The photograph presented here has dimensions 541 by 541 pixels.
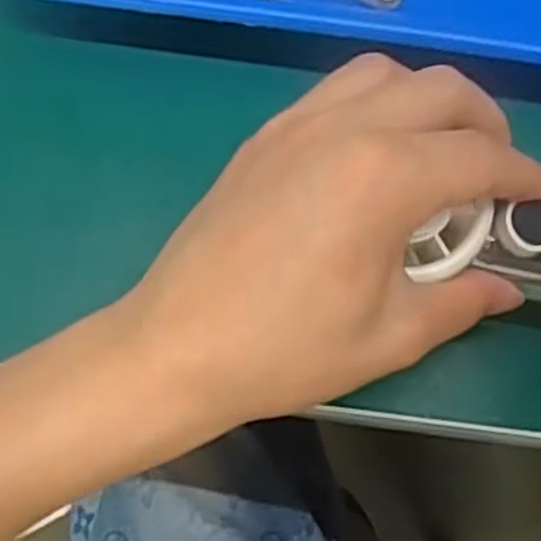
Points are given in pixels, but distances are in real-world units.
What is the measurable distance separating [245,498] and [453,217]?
0.942ft

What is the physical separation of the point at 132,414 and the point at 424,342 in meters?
0.085

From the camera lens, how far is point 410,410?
0.289 metres

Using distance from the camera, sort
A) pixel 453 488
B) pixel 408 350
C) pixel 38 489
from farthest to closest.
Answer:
1. pixel 453 488
2. pixel 408 350
3. pixel 38 489

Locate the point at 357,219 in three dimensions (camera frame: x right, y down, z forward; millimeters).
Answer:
(22, -13, 207)

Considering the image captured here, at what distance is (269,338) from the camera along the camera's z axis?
21.1cm

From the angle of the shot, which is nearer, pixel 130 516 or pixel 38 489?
pixel 38 489

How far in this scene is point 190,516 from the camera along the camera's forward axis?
0.462 m

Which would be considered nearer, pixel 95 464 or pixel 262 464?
pixel 95 464

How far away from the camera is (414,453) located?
99.6cm

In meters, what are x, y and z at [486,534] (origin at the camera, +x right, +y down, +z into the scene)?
(0.256, 0.313, 0.967)

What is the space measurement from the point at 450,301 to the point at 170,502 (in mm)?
276

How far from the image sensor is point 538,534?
0.945 metres

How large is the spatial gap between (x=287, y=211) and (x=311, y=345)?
35 millimetres

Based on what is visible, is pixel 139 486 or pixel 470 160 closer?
pixel 470 160

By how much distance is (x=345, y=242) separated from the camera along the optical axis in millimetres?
207

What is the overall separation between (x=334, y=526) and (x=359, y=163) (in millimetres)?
473

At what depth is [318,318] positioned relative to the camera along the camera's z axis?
21.1cm

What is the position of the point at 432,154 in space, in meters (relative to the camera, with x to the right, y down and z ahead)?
(0.042, -0.030, 0.214)

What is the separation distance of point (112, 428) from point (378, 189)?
0.090 m

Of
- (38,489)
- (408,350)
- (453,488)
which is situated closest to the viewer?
(38,489)

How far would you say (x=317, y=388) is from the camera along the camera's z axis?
221 millimetres

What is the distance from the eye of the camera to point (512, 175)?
23.8 centimetres
